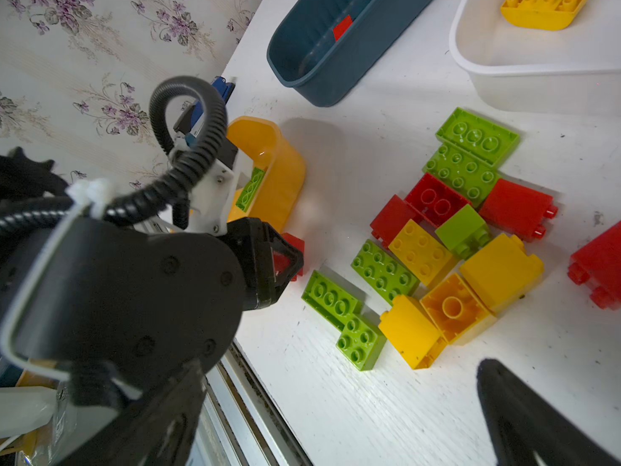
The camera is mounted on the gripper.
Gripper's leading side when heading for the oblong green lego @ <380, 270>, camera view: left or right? right
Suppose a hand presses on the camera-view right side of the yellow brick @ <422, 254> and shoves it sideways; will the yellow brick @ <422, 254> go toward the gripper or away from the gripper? toward the gripper
